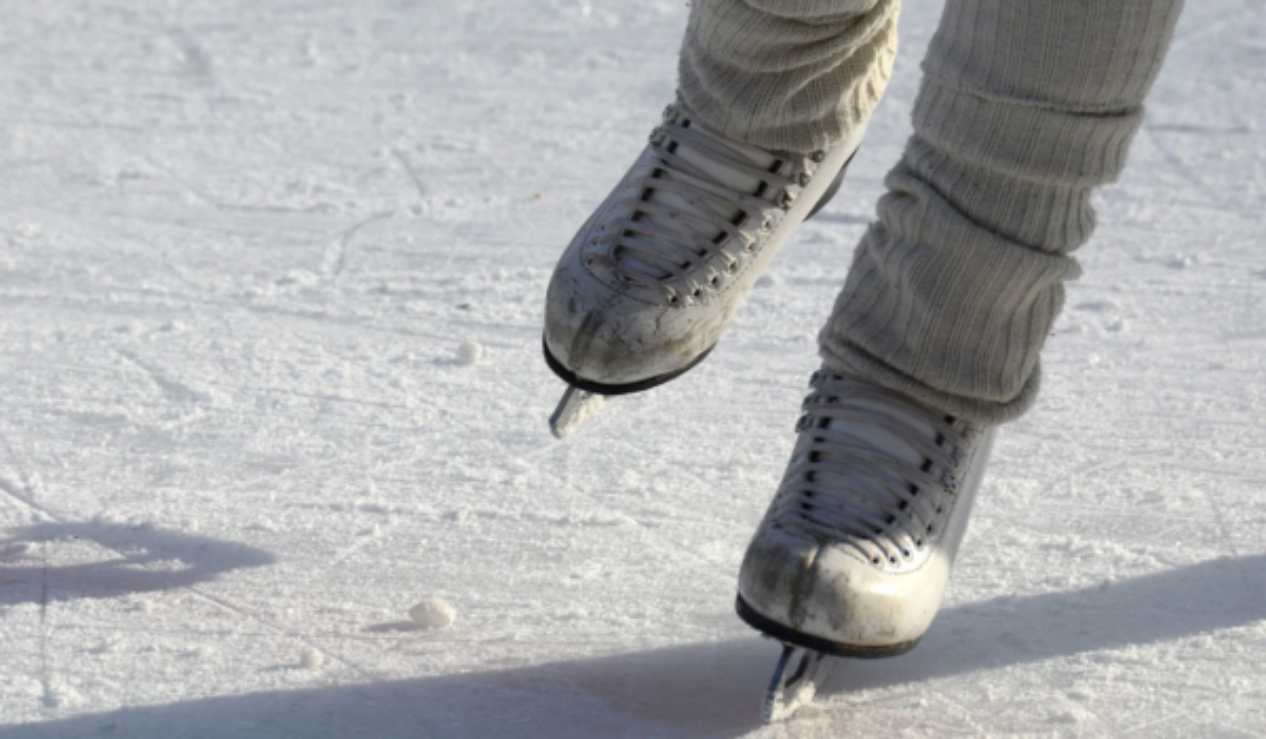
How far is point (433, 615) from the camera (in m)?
4.57
